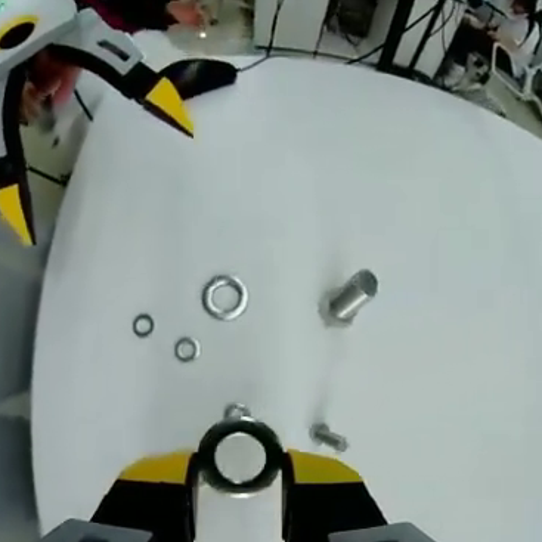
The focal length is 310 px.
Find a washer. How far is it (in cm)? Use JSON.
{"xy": [222, 281], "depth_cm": 25.1}
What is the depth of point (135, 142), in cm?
29.3
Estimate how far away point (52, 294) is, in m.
0.257
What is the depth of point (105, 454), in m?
0.224
